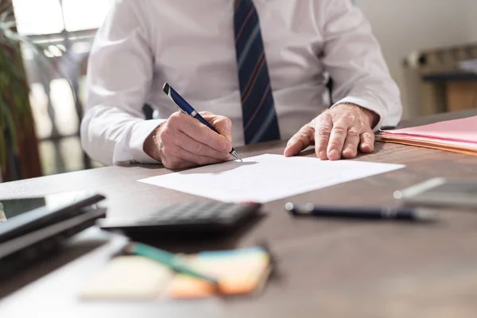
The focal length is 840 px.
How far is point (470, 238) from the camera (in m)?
0.659
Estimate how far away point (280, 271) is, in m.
0.638
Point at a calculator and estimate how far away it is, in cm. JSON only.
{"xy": [186, 219], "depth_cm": 72.1}
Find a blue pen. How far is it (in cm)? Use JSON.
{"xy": [190, 110], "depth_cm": 111.4}
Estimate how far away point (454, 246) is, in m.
0.648
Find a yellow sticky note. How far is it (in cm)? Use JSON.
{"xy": [129, 280], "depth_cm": 63.7}
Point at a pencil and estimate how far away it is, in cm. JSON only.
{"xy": [167, 260], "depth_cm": 63.9}
